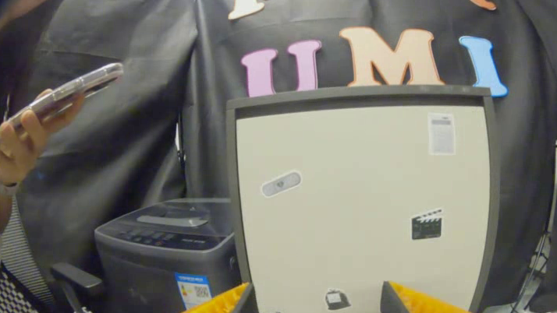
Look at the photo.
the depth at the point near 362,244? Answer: about 280 millimetres
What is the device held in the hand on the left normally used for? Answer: It looks like a phone, which is normally used for calls, messages and going online.
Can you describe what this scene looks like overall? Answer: A pale board-like panel with a grey frame and a few stickers stands in front of dark draped sheeting, with large colourful letters above it. To its left is a dark grey top-loading appliance that looks like a washing machine, and a hand holding a phone comes in from the left edge. Orange and dark gripper fingers show at the bottom.
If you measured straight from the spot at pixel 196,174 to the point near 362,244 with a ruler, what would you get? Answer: about 767 millimetres
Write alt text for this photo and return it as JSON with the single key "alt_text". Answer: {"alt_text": "Wide view of a pale framed panel with stickers beneath colourful letters, beside a dark grey appliance, with a hand holding a phone at the left."}
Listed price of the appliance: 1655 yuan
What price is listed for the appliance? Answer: The appliance is listed at 1655 yuan.
